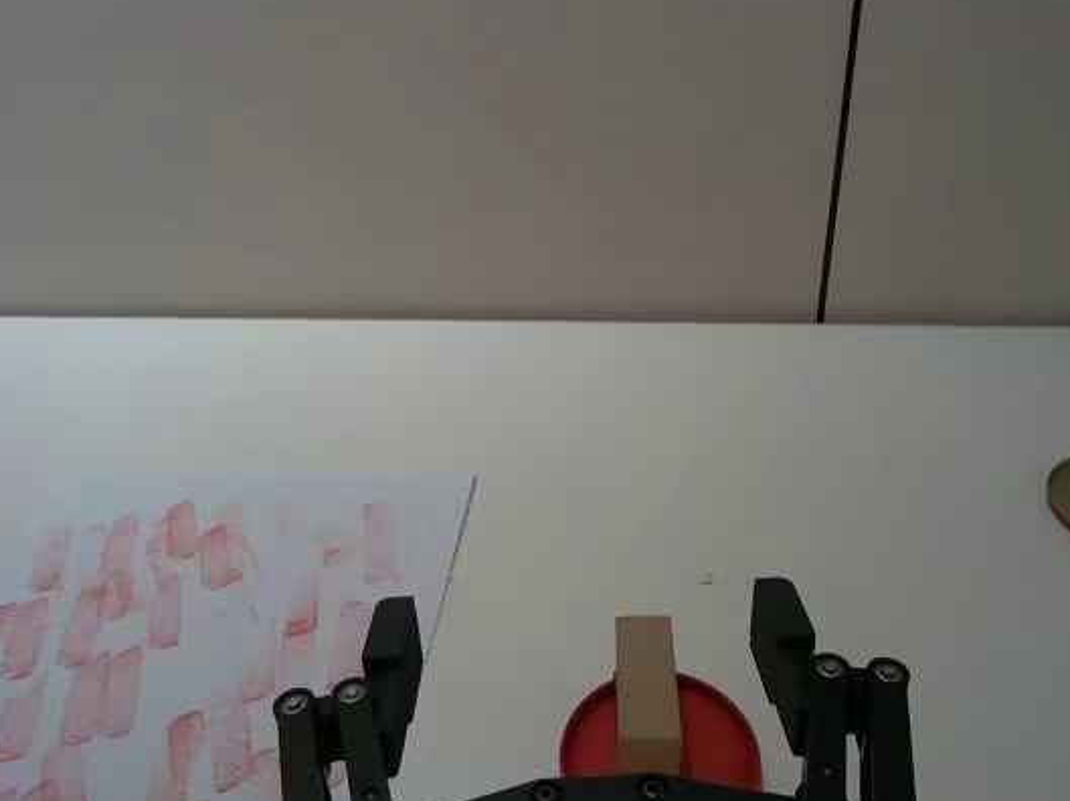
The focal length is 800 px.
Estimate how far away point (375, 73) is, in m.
0.417
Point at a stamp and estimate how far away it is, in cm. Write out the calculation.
Location: (644, 690)
Edges: (615, 696), (678, 694)
Apparent size = sqrt((678 - 615)^2 + (696 - 694)^2) = 63 px
Actual size: about 1.9 cm
Distance = focal length * actual size / apparent size = 800 * 1.9 / 63 = 24.1 cm
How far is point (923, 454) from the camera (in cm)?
36.9
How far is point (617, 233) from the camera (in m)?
0.449
